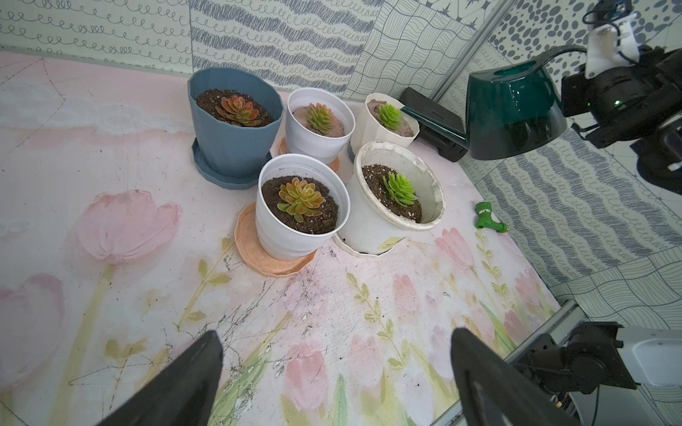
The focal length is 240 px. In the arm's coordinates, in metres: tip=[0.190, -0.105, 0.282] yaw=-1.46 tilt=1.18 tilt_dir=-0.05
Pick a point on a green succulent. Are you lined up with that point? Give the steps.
Green succulent: at (399, 185)
Going straight down, the gripper lands at: (258, 390)
Gap right in the picture ≈ 0.165 m
Gap up in the picture ≈ 0.258 m
Picture right, in the arm's axes = (cos(yaw), sin(yaw)) = (cos(-1.46), sin(-1.46)) = (0.111, -0.994)
Picture up, in the arm's axes = (-sin(yaw), cos(yaw)) = (0.994, 0.111)
Move = gap right × picture right + gap up × picture up = 0.165 × (0.111, -0.994) + 0.258 × (0.994, 0.111) = (0.275, -0.135) m
New position = tip + move = (0.190, -0.105) + (0.275, -0.135) = (0.465, -0.240) m
Length of the move = √(0.275² + (-0.135)²) = 0.306 m
Lined up (within 0.02 m)? 0.306 ≥ 0.02, so no
